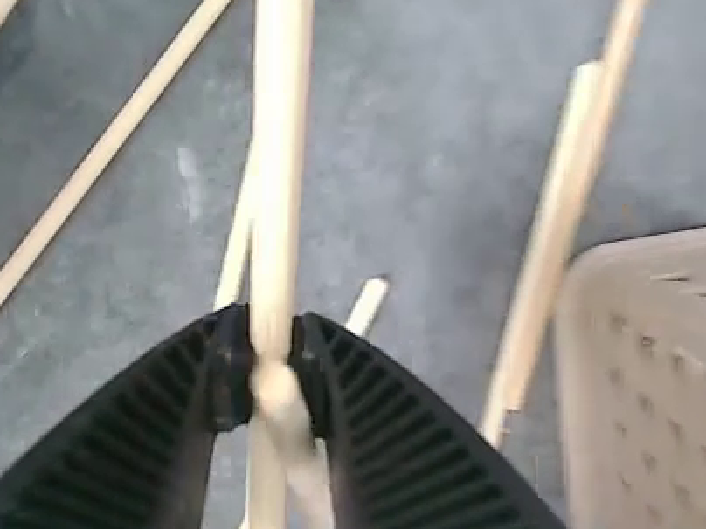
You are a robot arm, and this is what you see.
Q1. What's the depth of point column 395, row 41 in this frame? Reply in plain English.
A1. Judging by eye, point column 395, row 41 is 0.228 meters from the camera.

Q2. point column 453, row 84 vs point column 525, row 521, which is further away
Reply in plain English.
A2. When point column 453, row 84 and point column 525, row 521 are compared by camera distance, the farther is point column 453, row 84.

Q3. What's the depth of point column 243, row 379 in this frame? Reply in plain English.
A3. In camera coordinates, point column 243, row 379 has a depth of 0.120 meters.

